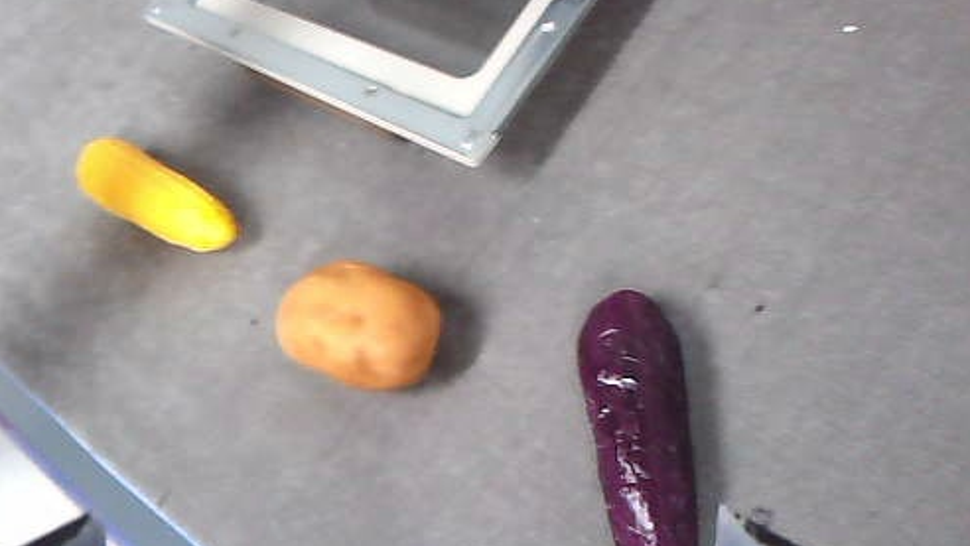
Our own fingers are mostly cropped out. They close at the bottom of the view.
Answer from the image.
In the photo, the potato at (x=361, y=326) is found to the left of the gripper.
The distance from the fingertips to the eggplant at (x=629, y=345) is 276 millimeters.
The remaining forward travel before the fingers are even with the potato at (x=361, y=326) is 293 millimeters.
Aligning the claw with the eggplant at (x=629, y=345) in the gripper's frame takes 92 millimeters right and 62 millimeters down.
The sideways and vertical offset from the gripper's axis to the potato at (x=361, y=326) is 29 millimeters left and 66 millimeters down.
